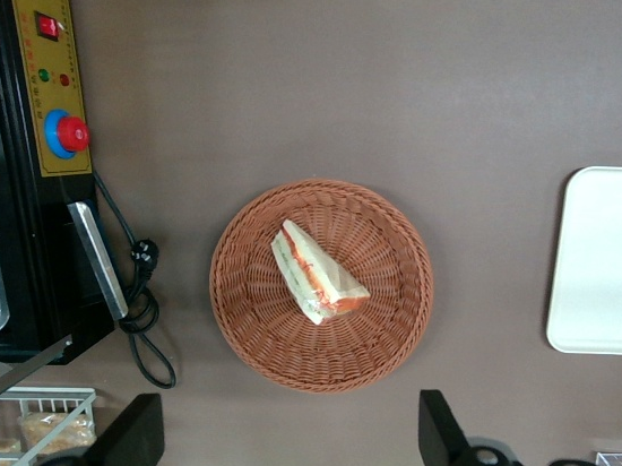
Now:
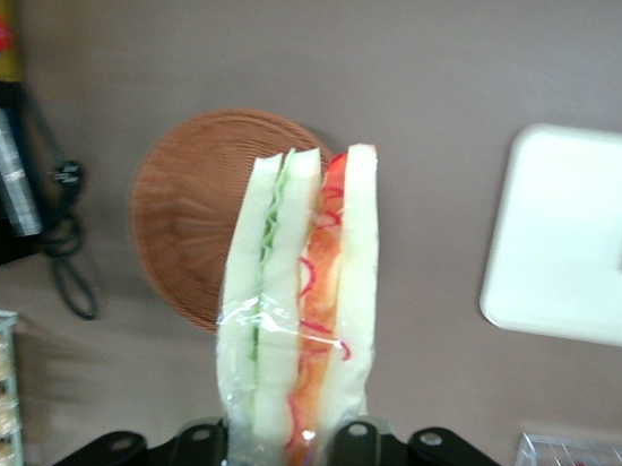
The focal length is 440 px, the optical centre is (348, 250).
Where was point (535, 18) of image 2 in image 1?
[574, 70]
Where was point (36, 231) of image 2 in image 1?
[124, 311]
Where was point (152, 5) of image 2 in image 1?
[215, 89]
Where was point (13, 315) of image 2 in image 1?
[92, 390]
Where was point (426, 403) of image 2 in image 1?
[500, 431]
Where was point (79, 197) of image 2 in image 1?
[153, 273]
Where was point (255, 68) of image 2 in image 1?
[316, 138]
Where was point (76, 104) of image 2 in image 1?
[145, 186]
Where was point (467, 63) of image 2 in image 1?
[515, 116]
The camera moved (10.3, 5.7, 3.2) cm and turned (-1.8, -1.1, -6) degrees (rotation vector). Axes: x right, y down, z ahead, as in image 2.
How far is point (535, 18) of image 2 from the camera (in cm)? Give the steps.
In image 1: (574, 70)
Lens distortion: small
Corrected for the turn = (574, 70) rotated by (1.8, 1.1, 6) degrees = (607, 77)
Disparity in x = 607 - 535 = 72 px
Pixels from centre = 607 - 348 = 259 px
Depth = (focal length * move right - pixels from centre * move ahead) / disparity = (440 * 10.3 - 259 * 3.2) / 72 = (4532 - 828.8) / 72 = 3703.2 / 72 = 51.4 cm
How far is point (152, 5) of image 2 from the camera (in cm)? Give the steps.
In image 1: (215, 89)
Lens distortion: small
Corrected for the turn = (215, 89) rotated by (1.8, 1.1, 6) degrees = (241, 61)
Disparity in x = 241 - 152 = 89 px
Pixels from centre = 241 - 348 = -107 px
Depth = (focal length * move right - pixels from centre * move ahead) / disparity = (440 * 10.3 - (-107) * 3.2) / 89 = (4532 - (-342.4)) / 89 = 4874.4 / 89 = 54.8 cm
